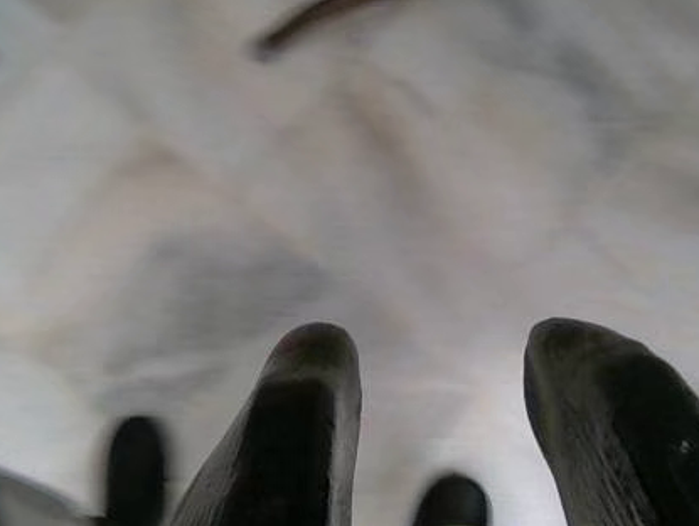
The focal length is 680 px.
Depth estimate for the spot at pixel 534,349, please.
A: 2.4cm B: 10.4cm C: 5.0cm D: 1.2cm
B
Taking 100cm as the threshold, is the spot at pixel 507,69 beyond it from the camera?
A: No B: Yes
A
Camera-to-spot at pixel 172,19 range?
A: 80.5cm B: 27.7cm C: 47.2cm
A
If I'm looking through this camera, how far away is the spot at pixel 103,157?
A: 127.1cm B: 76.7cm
B
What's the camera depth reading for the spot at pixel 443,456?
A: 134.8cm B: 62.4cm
B
